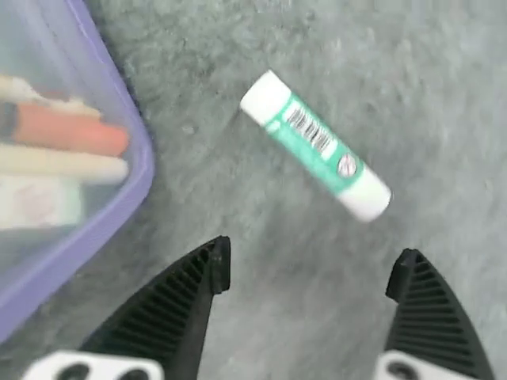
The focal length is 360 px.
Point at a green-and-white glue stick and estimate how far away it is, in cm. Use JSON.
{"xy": [315, 145], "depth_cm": 15.7}
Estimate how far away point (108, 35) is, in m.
0.148
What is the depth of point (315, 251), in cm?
18.4
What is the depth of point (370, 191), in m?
0.166
